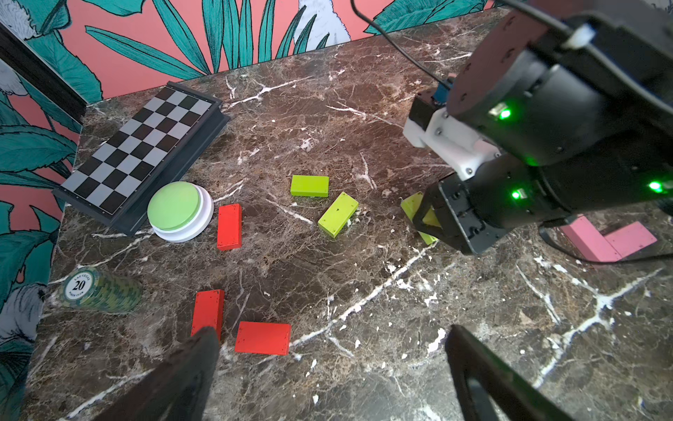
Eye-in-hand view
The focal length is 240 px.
### Would pushing the lime green block near column 340, row 212 to the right, as seen from the camera, move it toward the green-topped button near column 174, row 205?
[a] yes
[b] no
[b] no

### Pushing the lime green block near column 340, row 212 over toward the green-topped button near column 174, row 205: left or right, camera view?
[a] left
[b] right
[a] left

### If rows were numbered upward starting from the bottom edge, which of the red block near column 263, row 338 or the green-topped button near column 174, row 205 would be in a lower-numbered row?
[a] the green-topped button
[b] the red block
[b] the red block

### If this photo were rotated 180 degrees, which would then sit nearer the top edge, the red block near column 263, row 338 or the green-topped button near column 174, row 205?
[a] the green-topped button
[b] the red block
[b] the red block

